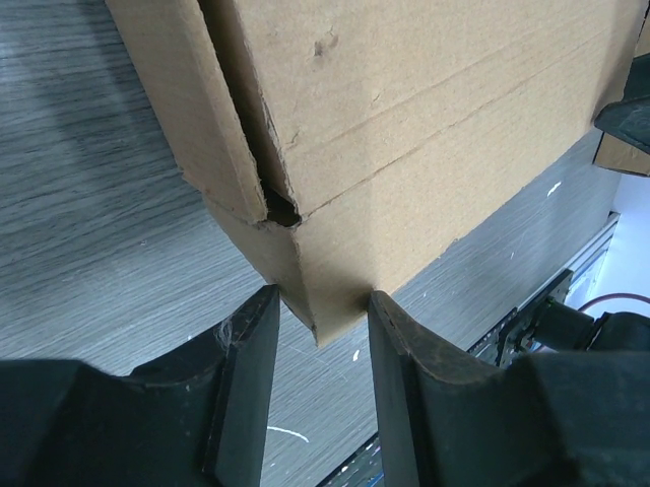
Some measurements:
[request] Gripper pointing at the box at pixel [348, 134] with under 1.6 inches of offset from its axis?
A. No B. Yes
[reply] A
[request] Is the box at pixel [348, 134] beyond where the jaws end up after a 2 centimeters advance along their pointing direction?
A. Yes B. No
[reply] B
